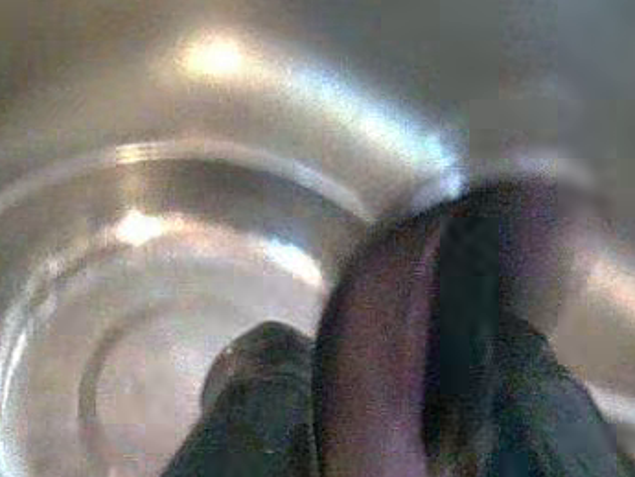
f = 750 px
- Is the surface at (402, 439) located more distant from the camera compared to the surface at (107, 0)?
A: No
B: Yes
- A
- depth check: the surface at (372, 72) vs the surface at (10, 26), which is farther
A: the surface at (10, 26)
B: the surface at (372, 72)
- B
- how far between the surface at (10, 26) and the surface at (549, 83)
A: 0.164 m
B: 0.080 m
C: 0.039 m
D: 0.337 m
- A
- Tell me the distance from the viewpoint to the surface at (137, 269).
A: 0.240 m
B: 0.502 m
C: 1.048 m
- A
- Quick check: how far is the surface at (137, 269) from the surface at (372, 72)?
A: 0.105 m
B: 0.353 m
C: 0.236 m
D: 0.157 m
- A
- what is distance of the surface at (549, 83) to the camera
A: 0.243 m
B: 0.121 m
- A
